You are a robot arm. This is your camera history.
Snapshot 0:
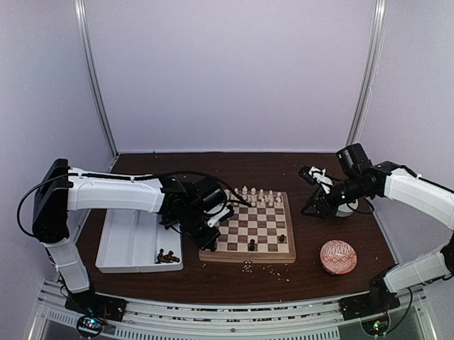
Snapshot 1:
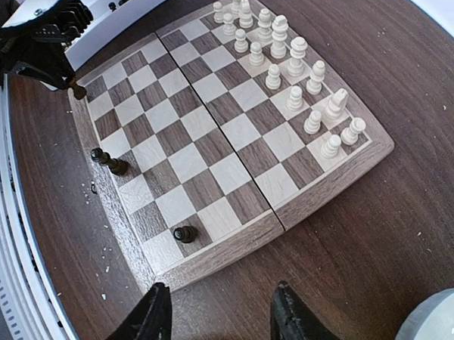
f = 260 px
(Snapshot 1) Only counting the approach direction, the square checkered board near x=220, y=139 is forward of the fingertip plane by 16.8 cm.
